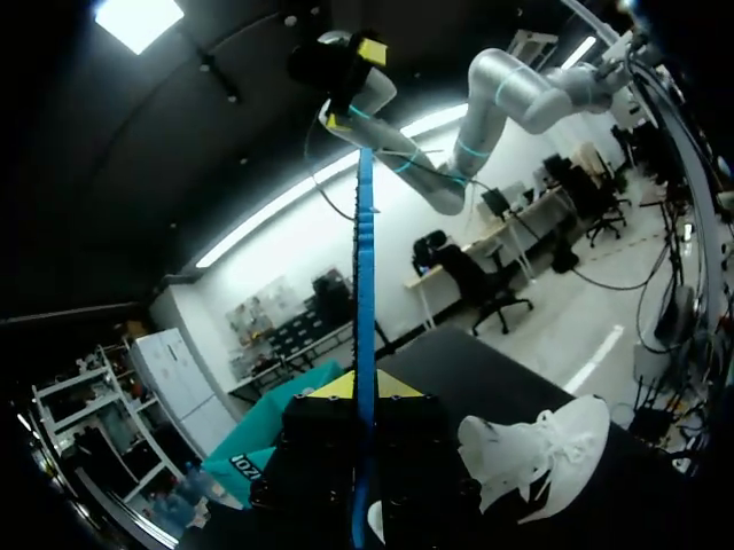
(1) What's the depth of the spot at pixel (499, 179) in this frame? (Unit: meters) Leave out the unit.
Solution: 3.12
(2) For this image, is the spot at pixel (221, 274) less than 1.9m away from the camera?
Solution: No
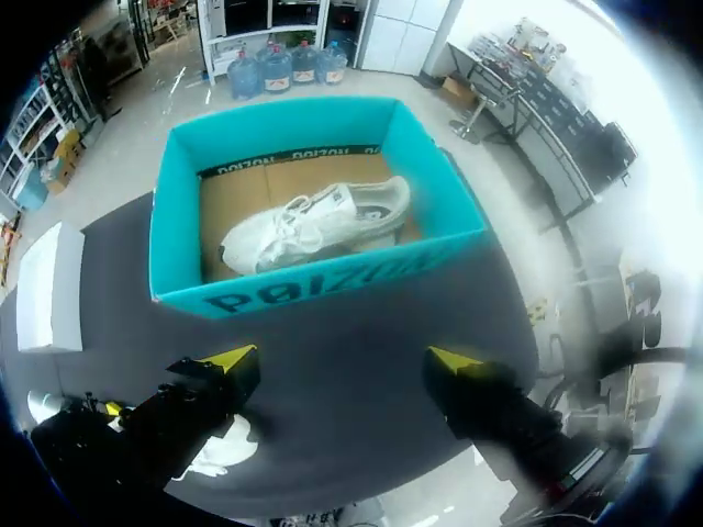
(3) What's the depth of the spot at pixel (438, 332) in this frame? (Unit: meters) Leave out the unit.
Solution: 0.37
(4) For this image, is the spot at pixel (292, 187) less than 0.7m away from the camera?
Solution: Yes
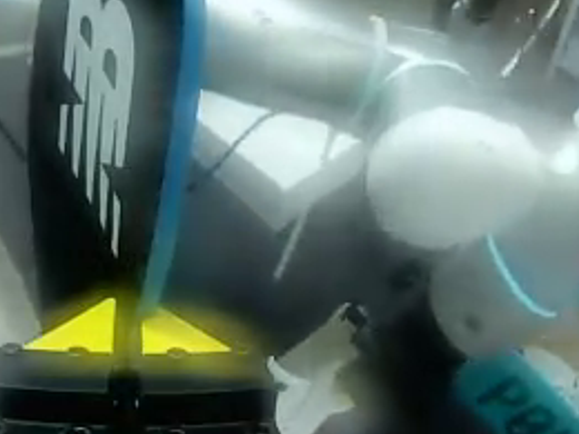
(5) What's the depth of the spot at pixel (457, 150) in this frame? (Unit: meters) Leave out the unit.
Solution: 0.27
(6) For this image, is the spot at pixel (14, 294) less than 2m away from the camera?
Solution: Yes
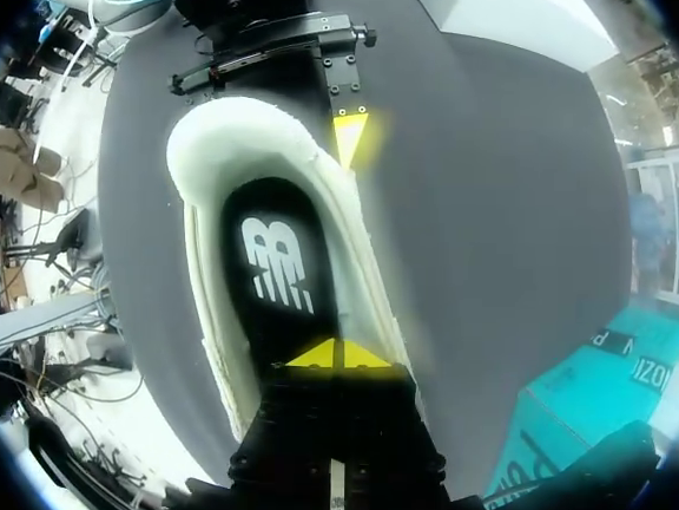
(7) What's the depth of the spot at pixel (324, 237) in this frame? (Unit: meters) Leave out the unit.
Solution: 0.13
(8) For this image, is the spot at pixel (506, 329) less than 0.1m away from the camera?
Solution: No
